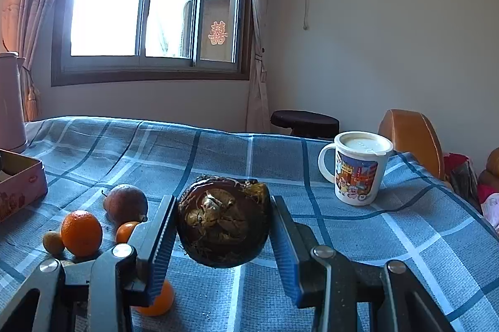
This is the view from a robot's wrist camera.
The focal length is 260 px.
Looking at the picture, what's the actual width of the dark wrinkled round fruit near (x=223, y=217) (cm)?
~4.0cm.
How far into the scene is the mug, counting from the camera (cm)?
~31.8cm.
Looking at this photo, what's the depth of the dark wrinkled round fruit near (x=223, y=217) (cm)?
~9.7cm.
